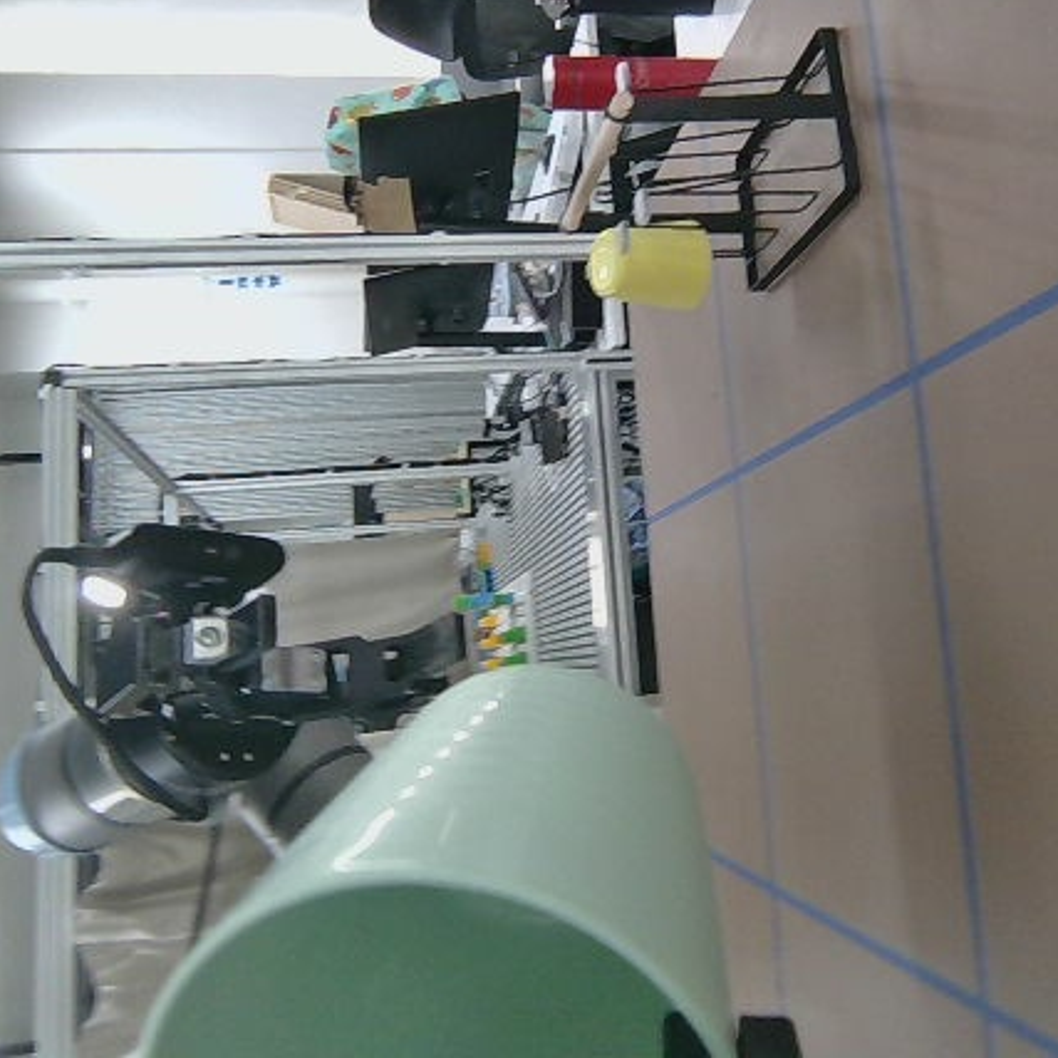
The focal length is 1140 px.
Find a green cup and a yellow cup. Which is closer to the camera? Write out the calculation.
Green cup: pixel (375, 927), depth ≈ 20.3 cm
Yellow cup: pixel (657, 266), depth ≈ 96.1 cm
Compare the depths: 20.3 < 96.1
Closer: green cup
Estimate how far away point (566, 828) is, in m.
0.174
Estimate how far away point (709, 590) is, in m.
1.181
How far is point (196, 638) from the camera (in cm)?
58.2
